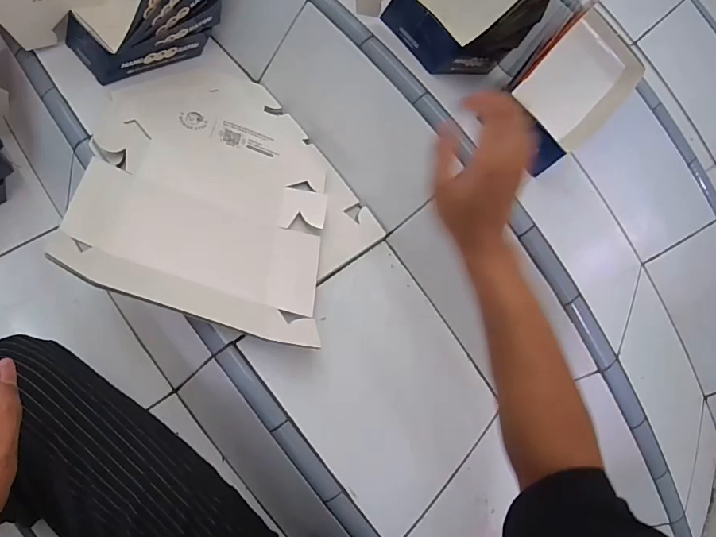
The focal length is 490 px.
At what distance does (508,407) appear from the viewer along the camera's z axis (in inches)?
16.04

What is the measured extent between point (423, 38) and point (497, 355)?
403 mm

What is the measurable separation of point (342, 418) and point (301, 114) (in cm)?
42.7

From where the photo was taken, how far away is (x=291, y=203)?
0.59 meters

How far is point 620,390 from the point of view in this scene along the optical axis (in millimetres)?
553

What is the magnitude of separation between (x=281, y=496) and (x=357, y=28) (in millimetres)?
617

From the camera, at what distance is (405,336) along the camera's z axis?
62.8cm

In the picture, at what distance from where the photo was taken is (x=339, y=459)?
512 mm

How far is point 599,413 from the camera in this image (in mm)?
565

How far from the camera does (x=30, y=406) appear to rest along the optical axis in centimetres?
32.9

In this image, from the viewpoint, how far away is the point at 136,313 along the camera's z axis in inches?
23.41

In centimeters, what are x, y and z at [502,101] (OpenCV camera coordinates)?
(13.1, -14.6, 39.9)

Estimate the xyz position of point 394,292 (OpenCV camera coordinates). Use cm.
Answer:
(4.9, 3.1, 65.0)

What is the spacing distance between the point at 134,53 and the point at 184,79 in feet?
0.30

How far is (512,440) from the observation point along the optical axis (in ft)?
1.33

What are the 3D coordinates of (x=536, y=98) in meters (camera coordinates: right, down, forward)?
(0.236, -0.216, 0.569)

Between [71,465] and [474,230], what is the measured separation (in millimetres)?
398
